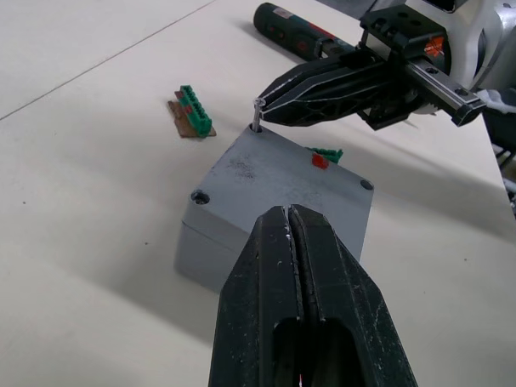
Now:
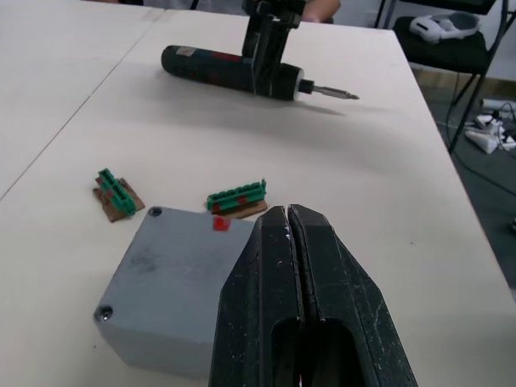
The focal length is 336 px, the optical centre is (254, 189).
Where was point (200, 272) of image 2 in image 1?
[298, 196]
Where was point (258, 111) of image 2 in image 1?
hidden
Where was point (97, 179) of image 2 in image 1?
[177, 93]
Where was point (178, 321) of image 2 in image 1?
hidden
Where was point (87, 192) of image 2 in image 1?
[162, 103]
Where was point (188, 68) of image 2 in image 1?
[280, 29]
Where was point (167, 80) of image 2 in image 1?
[253, 34]
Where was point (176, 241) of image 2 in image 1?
[275, 161]
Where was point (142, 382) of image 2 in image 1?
[193, 292]
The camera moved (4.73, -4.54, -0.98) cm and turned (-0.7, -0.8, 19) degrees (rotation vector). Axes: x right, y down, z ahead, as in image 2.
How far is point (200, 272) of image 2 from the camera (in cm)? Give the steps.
In image 1: (298, 196)
Lens distortion: small
Corrected for the turn = (298, 196) rotated by (0.7, 0.8, -19) degrees = (302, 176)
Parallax in x = 302 - 200 = 102 px
Pixels from centre = 302 - 254 = 48 px
Depth = (focal length * move right - pixels from centre * move ahead) / parallax = (336 * 4.73 - 48 * (-0.98)) / 102 = (1589.28 - (-47.04)) / 102 = 1636.32 / 102 = 16.0 cm
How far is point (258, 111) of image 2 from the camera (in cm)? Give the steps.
In image 1: hidden, so can't triangulate
Depth ≈ 35.1 cm
